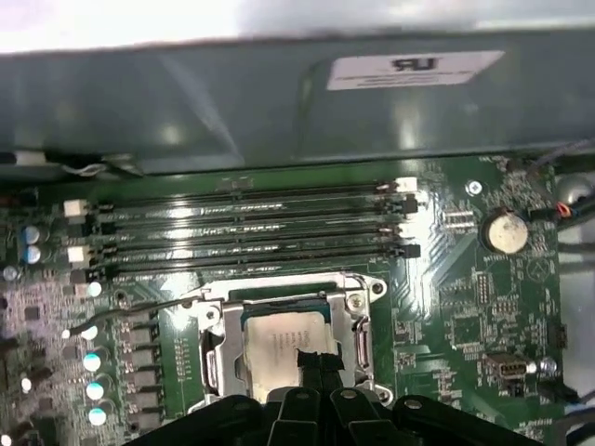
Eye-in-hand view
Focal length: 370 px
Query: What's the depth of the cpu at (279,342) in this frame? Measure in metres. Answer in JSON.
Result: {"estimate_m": 0.176}
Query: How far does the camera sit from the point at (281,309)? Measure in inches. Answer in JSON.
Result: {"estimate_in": 7.0}
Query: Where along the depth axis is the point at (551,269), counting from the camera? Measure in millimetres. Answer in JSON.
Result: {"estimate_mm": 190}
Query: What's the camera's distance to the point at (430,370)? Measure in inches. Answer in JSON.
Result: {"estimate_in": 7.4}
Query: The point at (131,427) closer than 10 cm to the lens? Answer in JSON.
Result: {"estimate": false}
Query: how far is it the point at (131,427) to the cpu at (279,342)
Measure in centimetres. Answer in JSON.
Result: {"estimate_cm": 8.8}
